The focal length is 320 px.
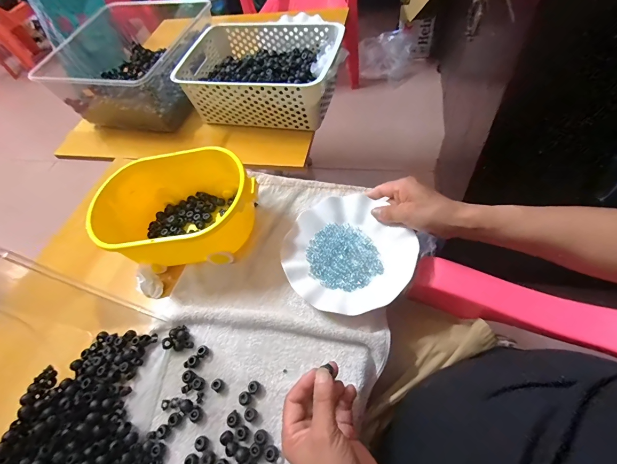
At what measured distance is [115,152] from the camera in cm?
69.5

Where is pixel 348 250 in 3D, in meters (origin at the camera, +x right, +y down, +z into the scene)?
(0.058, 0.028, 0.465)

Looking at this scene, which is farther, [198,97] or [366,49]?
[366,49]

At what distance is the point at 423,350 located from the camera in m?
0.440

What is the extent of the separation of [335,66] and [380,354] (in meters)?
0.500

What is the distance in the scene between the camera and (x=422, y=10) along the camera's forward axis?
1255 mm

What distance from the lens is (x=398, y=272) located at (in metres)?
0.427

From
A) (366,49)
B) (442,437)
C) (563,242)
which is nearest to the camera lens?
(442,437)

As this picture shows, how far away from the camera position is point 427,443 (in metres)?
0.334

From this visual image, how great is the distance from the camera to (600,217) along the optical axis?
352 millimetres

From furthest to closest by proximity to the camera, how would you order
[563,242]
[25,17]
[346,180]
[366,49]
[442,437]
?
[25,17]
[366,49]
[346,180]
[563,242]
[442,437]

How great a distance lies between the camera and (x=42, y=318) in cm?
42.0

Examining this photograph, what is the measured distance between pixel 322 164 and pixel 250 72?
3.373 feet

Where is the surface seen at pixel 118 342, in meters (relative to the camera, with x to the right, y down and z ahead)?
(-0.268, 0.156, 0.448)

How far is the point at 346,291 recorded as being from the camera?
434 mm

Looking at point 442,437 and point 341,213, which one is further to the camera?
point 341,213

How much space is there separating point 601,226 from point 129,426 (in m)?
0.592

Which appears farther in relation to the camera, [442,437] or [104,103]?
[104,103]

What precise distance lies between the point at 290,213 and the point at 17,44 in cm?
258.1

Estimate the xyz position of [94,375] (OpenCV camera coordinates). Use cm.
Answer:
(-28.6, 19.1, 42.4)

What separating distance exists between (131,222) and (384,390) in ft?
1.525

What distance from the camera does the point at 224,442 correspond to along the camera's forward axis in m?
0.366

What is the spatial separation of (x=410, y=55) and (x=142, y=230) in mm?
1370
